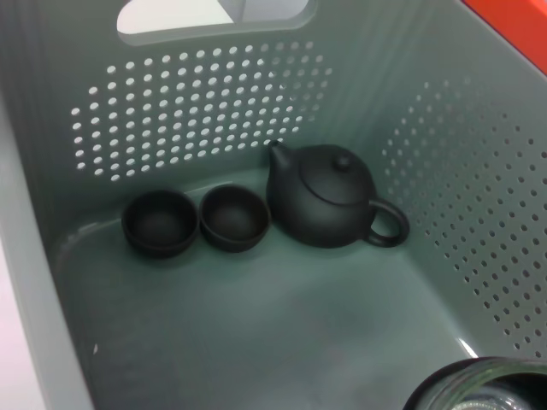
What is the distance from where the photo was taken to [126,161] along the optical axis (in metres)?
0.325

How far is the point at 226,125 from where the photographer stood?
1.137ft

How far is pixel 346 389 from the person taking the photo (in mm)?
317

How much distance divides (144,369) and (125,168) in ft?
0.405

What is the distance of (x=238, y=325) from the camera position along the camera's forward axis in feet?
1.065

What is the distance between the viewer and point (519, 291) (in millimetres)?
316

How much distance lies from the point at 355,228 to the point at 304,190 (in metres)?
0.046

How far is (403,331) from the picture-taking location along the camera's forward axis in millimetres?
352

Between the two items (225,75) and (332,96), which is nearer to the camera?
(225,75)

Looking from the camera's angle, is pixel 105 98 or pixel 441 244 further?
pixel 441 244

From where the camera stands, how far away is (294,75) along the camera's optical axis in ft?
1.098

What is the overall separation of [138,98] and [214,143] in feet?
0.235

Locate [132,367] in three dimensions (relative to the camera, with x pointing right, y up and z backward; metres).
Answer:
(-0.082, -0.091, -0.294)

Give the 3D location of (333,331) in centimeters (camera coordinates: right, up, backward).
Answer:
(3.6, -8.1, -33.9)

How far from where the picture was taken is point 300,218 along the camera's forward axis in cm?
35.1

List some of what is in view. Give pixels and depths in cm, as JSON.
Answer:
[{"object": "black teapot", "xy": [328, 196], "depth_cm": 34.8}]

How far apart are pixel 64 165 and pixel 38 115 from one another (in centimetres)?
4.5
